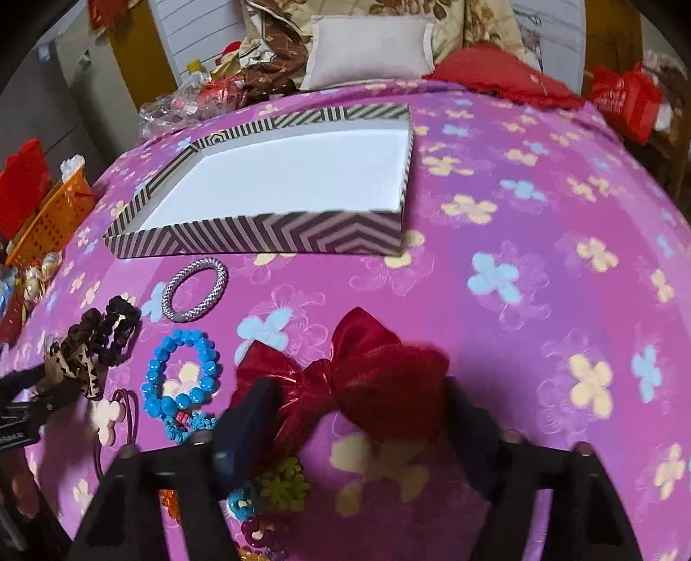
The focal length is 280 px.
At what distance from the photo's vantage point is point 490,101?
410mm

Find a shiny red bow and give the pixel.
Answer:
(348,364)

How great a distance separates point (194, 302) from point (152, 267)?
3.70 inches

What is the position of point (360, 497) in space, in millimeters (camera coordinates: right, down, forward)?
(6, 94, 93)

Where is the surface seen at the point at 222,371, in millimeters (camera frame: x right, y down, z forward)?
(-73, 52, 144)

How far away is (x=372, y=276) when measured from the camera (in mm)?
170

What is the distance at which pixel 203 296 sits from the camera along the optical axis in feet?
0.605

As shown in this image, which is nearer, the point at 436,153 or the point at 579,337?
the point at 579,337

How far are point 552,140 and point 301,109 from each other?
406 mm

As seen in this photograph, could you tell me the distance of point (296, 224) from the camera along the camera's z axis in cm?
16.9

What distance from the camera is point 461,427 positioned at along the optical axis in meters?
0.077

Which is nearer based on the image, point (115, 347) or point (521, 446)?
point (521, 446)

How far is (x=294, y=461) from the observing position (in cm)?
10.5

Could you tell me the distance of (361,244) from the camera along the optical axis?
17.3cm

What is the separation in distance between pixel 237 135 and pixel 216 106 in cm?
57.8

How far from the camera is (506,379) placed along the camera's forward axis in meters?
0.116

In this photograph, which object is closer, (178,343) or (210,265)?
(178,343)

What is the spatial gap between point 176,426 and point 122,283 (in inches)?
7.72
